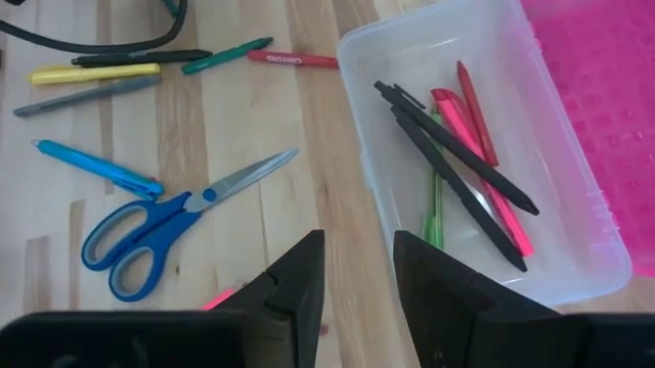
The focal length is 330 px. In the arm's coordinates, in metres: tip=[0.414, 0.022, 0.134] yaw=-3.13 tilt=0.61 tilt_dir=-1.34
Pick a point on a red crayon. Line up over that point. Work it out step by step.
Red crayon: at (258, 55)
Going straight down, the gripper lands at: (372, 256)
Error right in the picture ≈ -0.094 m
Error up in the picture ≈ 0.175 m
Picture right, in the arm's axes = (cos(yaw), sin(yaw)) = (cos(-3.13), sin(-3.13)) = (-1.000, -0.012)
Picture up, in the arm's axes = (-sin(yaw), cos(yaw)) = (0.012, -1.000)
Move = error right × picture right + error up × picture up = -0.094 × (-1.000, -0.012) + 0.175 × (0.012, -1.000) = (0.096, -0.174) m
Target = tip + move = (0.414, 0.022) + (0.096, -0.174) = (0.510, -0.152) m
Length of the move = √(0.096² + (-0.174)²) = 0.199 m
Lined up before the move (within 0.02 m)? 0.199 ≥ 0.02, so no
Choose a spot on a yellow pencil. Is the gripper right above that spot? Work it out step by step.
Yellow pencil: at (69, 75)
Going straight down, the gripper lands at: (372, 256)
Error right in the picture ≈ -0.281 m
Error up in the picture ≈ 0.170 m
Picture right, in the arm's axes = (cos(yaw), sin(yaw)) = (cos(-3.13), sin(-3.13)) = (-1.000, -0.012)
Picture up, in the arm's axes = (-sin(yaw), cos(yaw)) = (0.012, -1.000)
Move = error right × picture right + error up × picture up = -0.281 × (-1.000, -0.012) + 0.170 × (0.012, -1.000) = (0.283, -0.167) m
Target = tip + move = (0.414, 0.022) + (0.283, -0.167) = (0.697, -0.145) m
Length of the move = √(0.283² + (-0.167)²) = 0.329 m
Lined up (within 0.02 m)? 0.329 ≥ 0.02, so no
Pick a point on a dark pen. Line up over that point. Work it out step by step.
Dark pen: at (180, 55)
Going straight down, the gripper lands at: (372, 256)
Error right in the picture ≈ -0.168 m
Error up in the picture ≈ 0.181 m
Picture right, in the arm's axes = (cos(yaw), sin(yaw)) = (cos(-3.13), sin(-3.13)) = (-1.000, -0.012)
Picture up, in the arm's axes = (-sin(yaw), cos(yaw)) = (0.012, -1.000)
Move = error right × picture right + error up × picture up = -0.168 × (-1.000, -0.012) + 0.181 × (0.012, -1.000) = (0.170, -0.179) m
Target = tip + move = (0.414, 0.022) + (0.170, -0.179) = (0.584, -0.157) m
Length of the move = √(0.170² + (-0.179)²) = 0.247 m
Lined up before the move (within 0.02 m)? 0.247 ≥ 0.02, so no
